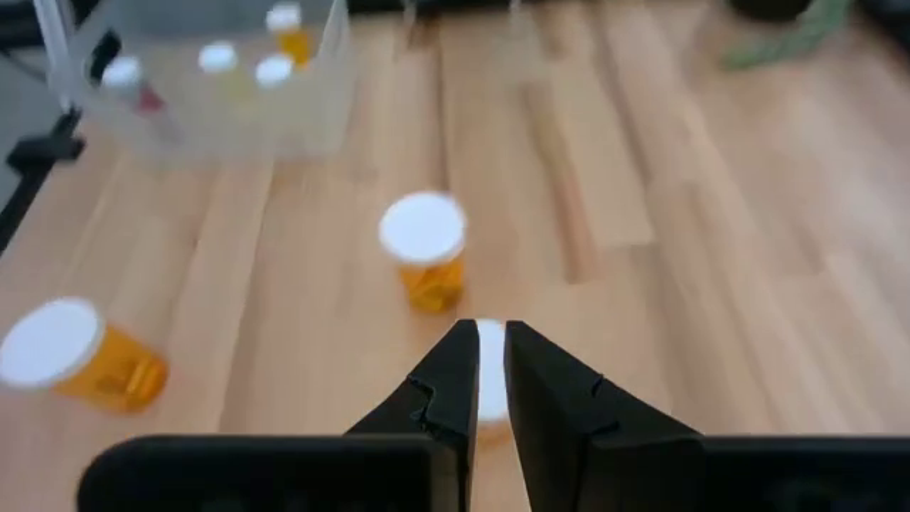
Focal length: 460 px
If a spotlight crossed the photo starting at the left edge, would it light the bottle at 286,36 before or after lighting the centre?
before
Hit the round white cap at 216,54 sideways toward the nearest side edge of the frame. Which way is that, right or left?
left
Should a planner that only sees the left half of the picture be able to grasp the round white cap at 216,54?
yes
